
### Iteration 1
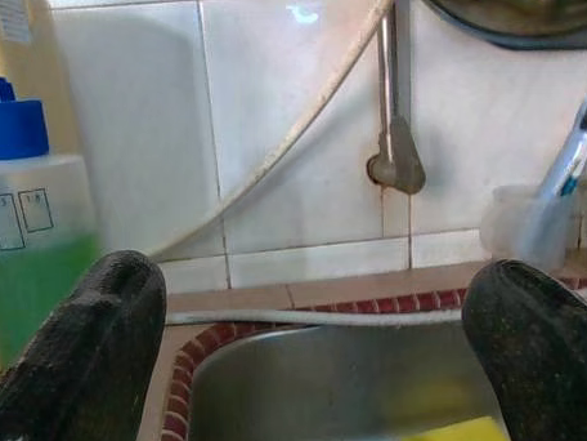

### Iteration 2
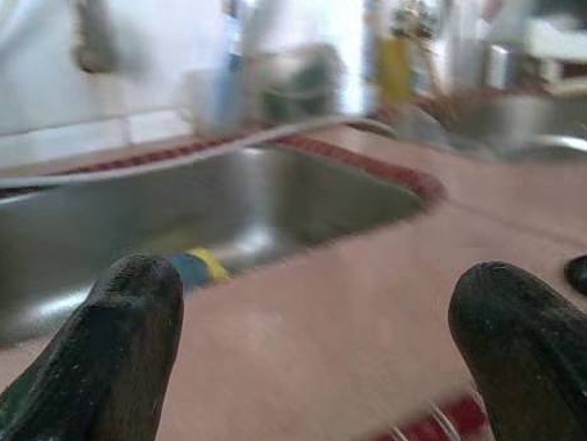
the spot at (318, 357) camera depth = 23.1 cm.
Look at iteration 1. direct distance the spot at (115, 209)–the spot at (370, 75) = 26.9 cm.
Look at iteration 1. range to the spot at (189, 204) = 49.4 cm.
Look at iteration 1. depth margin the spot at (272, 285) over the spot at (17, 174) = 29.7 cm.
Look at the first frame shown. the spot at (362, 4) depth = 47.5 cm.
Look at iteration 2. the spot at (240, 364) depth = 22.9 cm.
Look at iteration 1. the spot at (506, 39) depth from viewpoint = 48.4 cm.
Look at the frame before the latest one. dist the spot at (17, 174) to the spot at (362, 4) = 35.5 cm.
